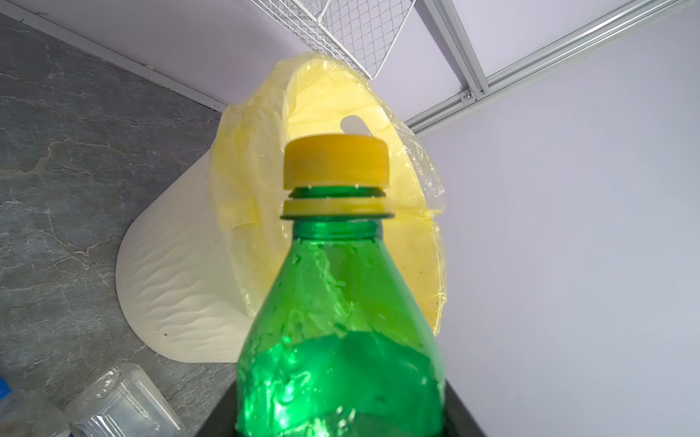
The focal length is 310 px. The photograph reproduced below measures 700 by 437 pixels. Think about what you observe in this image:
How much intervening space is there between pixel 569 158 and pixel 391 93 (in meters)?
0.374

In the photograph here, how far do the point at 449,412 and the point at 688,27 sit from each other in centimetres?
81.4

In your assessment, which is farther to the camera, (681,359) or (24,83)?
(681,359)

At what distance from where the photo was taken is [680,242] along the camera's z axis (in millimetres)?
554

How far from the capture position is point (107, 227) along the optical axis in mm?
359

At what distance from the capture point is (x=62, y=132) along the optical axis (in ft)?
1.140

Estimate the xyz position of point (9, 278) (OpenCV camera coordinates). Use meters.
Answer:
(-0.322, 0.053, 0.279)

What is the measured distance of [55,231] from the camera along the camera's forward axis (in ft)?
1.040

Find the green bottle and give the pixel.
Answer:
(340, 354)

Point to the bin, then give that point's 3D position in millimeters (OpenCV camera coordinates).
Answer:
(175, 301), at (-162, 71, 281)

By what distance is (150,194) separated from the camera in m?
0.413

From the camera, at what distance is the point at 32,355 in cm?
27.7

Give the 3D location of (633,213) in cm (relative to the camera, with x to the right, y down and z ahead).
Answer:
(50.1, -0.8, 58.7)

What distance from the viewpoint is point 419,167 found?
405mm

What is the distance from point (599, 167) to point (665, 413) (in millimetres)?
399

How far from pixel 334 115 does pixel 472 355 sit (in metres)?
0.585

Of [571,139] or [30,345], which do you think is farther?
[571,139]

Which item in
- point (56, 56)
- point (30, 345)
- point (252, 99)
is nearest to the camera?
point (252, 99)

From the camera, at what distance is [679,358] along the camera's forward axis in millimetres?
542
